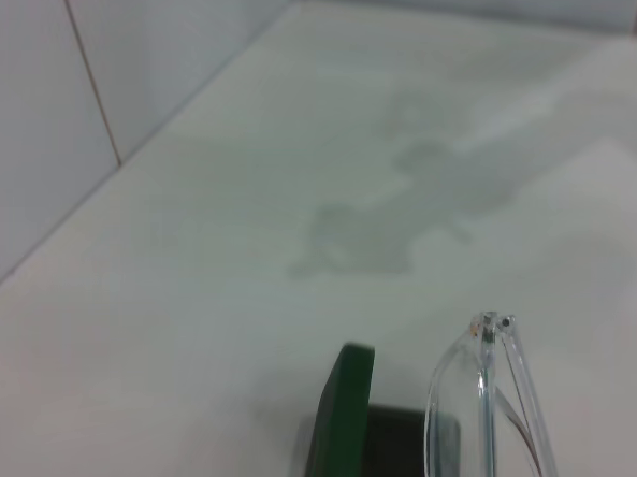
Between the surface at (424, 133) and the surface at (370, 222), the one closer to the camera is the surface at (370, 222).
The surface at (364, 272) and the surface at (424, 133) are 18.8 cm apart.
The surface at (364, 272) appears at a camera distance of 48.3 cm.
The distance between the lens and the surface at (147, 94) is 59.7 cm.
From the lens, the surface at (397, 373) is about 41.5 cm away.
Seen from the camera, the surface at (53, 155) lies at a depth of 50.8 cm.
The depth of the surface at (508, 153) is 58.1 cm.
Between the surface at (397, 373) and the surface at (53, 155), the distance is 31.1 cm.
